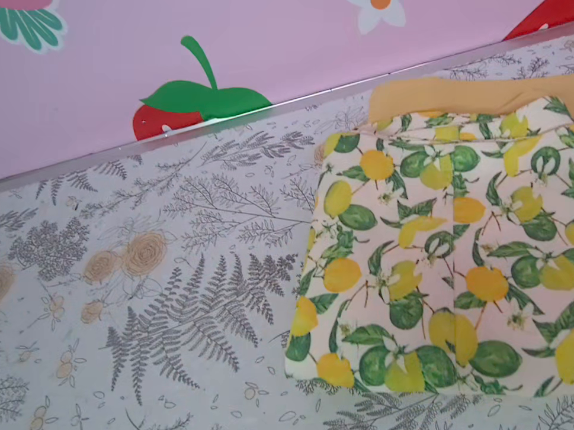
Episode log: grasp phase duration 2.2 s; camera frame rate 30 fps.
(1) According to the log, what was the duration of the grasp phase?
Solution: 2.2 s
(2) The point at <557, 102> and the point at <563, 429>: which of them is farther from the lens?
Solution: point at <557, 102>
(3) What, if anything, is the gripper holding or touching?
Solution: Nothing visible
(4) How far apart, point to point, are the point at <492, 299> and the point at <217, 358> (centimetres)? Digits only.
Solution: 20.1
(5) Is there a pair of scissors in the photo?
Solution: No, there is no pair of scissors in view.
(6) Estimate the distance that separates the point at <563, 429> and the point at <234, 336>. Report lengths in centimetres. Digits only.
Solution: 22.8
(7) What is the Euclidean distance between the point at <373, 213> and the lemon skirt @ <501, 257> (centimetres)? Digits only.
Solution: 8.4
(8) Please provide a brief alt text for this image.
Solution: Folded lemon-print fabric on a botanical-patterned surface
